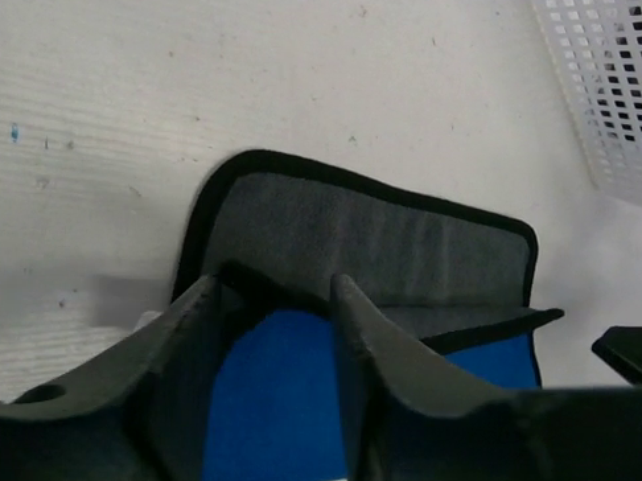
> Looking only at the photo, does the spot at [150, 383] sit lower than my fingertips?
yes
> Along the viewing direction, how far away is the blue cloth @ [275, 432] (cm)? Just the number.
23.7
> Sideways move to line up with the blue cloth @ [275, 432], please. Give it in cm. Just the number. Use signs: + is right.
-0.6
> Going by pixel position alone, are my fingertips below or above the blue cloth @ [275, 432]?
above
